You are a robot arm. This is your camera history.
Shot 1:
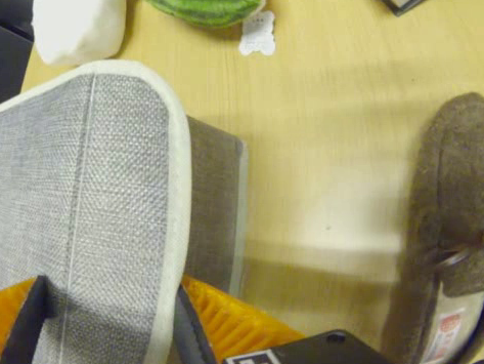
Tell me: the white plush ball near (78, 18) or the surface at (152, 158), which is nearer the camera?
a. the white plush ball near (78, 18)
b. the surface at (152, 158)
b
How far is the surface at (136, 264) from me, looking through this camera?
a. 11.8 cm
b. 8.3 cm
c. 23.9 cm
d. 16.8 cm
a
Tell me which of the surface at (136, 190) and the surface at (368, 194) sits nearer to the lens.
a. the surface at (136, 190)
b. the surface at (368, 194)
a
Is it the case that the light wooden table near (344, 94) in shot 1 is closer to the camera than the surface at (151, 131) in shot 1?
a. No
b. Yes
a
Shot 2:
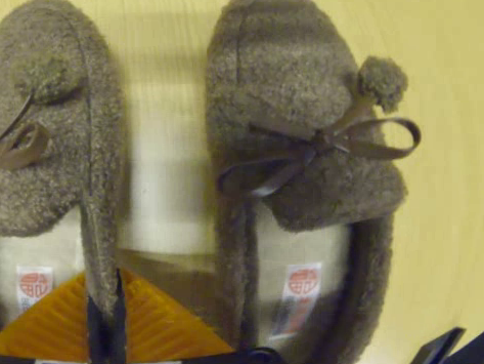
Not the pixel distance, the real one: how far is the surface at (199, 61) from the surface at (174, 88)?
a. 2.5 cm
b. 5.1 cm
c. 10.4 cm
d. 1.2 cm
a
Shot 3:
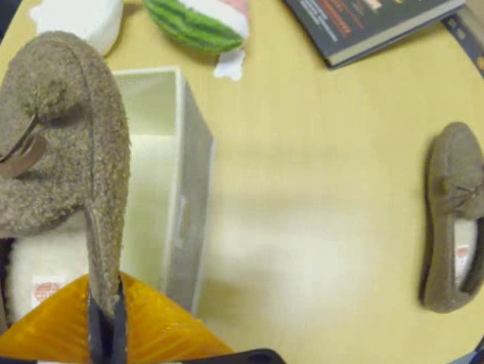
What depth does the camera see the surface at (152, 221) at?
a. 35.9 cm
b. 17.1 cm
a
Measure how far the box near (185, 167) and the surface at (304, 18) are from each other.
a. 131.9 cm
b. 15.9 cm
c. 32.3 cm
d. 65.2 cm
c
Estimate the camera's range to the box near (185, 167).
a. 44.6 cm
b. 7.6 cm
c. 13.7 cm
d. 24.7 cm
d
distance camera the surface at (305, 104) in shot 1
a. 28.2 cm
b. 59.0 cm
a
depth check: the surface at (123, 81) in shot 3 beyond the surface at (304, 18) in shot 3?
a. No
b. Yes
a
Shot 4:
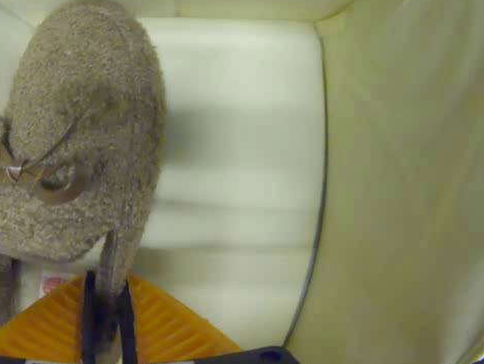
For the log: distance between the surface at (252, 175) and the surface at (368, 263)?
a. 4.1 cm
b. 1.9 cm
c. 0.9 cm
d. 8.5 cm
d
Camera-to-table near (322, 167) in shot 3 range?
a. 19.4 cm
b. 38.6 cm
b
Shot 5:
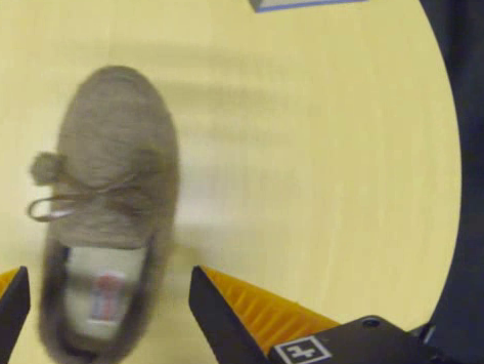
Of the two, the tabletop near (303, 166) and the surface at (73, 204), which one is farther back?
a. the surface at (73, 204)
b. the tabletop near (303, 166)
b
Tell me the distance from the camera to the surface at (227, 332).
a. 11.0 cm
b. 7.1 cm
a
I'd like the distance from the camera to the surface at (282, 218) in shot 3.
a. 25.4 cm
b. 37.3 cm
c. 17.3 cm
b
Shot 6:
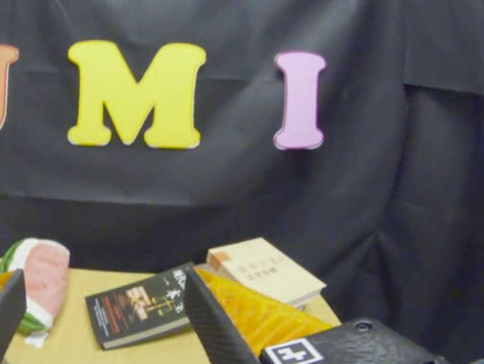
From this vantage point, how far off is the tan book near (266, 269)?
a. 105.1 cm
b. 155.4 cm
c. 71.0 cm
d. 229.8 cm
c
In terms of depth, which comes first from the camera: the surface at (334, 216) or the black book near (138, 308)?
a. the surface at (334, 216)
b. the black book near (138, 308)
b
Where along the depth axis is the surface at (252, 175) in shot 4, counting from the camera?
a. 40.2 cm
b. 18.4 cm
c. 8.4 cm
b
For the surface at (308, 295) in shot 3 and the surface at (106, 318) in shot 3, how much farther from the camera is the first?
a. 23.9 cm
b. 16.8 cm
a
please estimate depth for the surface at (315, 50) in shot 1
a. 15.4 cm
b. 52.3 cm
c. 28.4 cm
c
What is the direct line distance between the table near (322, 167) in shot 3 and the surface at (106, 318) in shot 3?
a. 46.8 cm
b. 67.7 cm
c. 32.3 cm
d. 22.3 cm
c
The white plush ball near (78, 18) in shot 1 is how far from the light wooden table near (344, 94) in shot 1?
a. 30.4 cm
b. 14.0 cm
a
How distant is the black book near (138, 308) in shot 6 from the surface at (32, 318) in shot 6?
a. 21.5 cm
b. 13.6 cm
a
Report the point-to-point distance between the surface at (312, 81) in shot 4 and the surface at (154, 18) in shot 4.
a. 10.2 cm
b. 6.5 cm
a
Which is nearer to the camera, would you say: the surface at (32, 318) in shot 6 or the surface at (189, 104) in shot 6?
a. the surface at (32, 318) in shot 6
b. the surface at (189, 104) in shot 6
a
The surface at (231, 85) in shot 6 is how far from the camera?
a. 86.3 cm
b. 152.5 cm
a
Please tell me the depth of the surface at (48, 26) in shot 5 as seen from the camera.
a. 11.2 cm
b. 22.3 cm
b
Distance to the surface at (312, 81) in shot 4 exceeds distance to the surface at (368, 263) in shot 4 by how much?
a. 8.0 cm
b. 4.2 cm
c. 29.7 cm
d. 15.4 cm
b
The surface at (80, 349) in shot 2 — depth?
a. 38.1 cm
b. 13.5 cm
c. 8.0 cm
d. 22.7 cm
c
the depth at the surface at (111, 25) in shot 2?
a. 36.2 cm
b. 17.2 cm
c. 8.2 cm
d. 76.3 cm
b
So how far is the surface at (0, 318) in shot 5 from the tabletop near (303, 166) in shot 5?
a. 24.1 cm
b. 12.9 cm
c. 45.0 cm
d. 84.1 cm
a
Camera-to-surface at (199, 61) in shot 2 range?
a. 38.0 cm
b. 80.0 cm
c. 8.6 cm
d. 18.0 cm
d
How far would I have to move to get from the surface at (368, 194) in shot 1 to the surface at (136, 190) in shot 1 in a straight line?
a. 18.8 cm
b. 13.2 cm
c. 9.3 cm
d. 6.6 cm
a
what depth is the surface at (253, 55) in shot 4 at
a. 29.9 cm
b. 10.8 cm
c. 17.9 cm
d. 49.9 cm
c
